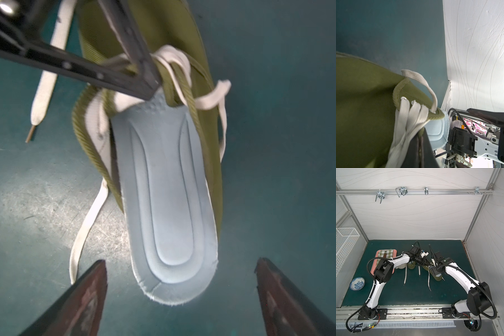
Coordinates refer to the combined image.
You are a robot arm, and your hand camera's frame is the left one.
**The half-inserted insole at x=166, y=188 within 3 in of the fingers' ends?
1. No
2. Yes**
2

